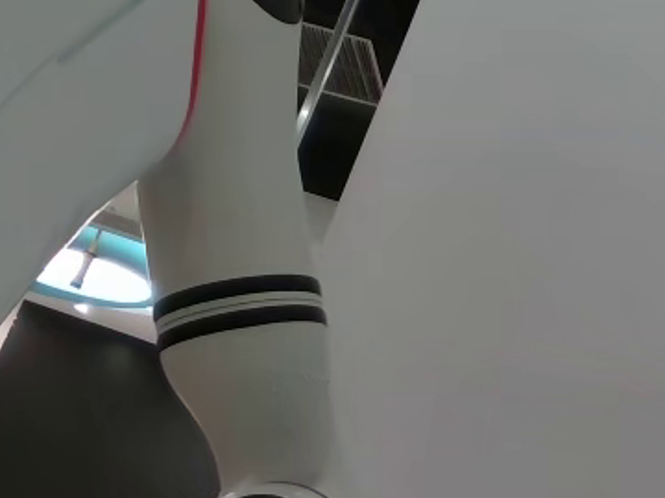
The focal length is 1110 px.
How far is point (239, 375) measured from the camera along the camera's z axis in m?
0.43

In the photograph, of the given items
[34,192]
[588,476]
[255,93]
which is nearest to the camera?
[34,192]

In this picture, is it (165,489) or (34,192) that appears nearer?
(34,192)

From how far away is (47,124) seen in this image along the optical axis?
31.8cm

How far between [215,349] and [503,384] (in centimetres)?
36.6

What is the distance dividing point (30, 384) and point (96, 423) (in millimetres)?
361

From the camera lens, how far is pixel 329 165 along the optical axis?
425.0 cm

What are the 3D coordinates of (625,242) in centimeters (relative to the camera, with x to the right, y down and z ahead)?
(20.4, -0.5, 77.1)

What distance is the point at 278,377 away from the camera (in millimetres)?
432

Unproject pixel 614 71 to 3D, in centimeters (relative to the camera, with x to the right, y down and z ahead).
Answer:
(20.4, -12.9, 81.0)

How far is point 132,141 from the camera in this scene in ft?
1.21

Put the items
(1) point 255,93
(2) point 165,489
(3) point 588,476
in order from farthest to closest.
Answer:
(2) point 165,489
(3) point 588,476
(1) point 255,93

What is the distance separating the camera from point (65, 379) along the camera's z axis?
486.4 cm

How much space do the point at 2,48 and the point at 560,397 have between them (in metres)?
0.54

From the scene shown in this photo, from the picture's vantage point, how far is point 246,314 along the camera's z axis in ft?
1.42

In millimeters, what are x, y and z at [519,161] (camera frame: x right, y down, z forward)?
(135, -63, 803)

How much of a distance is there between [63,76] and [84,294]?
471.5 centimetres

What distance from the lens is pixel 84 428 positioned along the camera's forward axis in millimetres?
4769

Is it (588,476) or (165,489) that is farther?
(165,489)

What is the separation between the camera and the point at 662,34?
811mm

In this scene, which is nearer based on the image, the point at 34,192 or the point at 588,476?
the point at 34,192

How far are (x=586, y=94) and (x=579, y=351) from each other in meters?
0.19

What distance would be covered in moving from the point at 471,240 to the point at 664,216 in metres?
0.13
